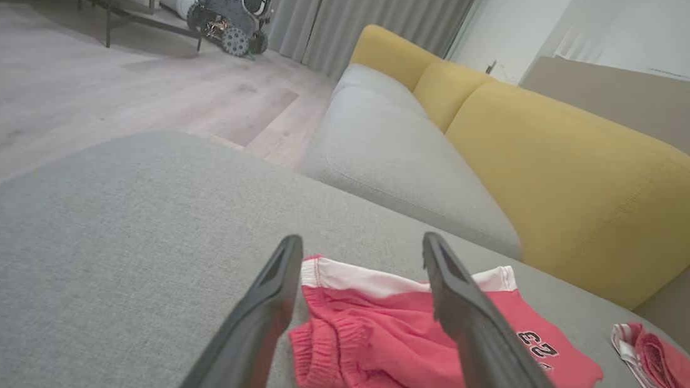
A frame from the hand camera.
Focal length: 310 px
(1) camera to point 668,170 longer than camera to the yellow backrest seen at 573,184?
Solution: No
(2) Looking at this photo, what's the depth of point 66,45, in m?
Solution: It's roughly 1.407 m from the lens.
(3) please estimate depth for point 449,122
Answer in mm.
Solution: Close to 1668 mm.
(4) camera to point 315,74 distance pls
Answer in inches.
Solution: Roughly 131.3 in.
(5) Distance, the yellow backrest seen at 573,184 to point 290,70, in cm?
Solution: It comes to 273.3 cm.
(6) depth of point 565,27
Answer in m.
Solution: Approximately 1.574 m.
